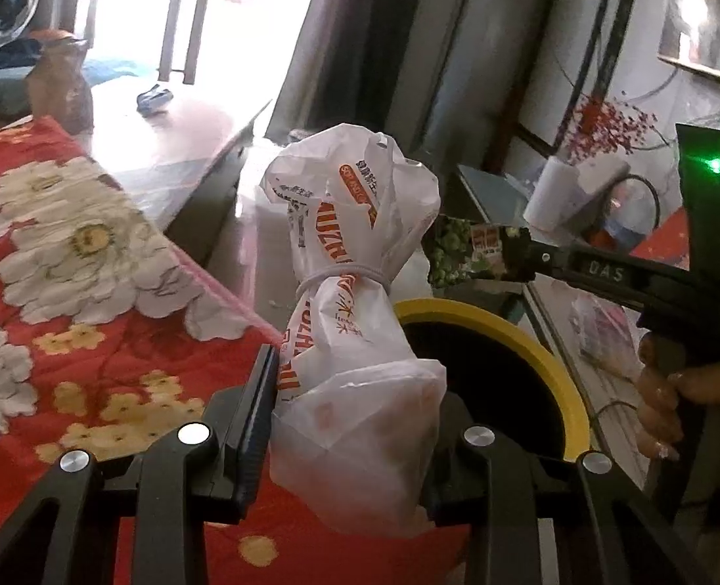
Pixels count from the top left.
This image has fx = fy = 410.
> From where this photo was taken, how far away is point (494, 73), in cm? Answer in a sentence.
Point (494, 73) sits 154.1 centimeters from the camera.
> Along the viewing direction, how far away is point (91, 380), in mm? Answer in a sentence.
Measured from the camera, point (91, 380) is 195 millimeters away.
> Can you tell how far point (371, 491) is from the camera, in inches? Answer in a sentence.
Point (371, 491) has a depth from the camera of 3.5 inches.
